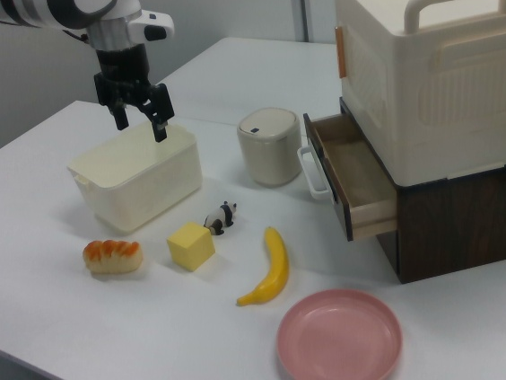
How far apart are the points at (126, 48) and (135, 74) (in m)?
0.043
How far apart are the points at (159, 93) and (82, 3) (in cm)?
19.3
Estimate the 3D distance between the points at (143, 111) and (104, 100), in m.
0.100
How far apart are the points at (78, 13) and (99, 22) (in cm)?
8.6
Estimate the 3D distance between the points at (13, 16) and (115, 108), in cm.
23.5
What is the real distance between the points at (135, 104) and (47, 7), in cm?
22.7
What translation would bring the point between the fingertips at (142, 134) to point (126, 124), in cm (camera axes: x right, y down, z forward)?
-3.5, -1.9, 2.1
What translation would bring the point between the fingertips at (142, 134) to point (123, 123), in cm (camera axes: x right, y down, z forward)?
-3.8, -2.0, 1.5
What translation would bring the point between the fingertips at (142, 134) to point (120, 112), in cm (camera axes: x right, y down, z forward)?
-3.9, -3.8, 0.4
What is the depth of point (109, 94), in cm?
95.8
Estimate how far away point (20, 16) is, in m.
0.735
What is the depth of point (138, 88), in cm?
87.6
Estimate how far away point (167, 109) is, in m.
0.893
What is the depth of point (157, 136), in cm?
91.5
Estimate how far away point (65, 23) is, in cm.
72.0
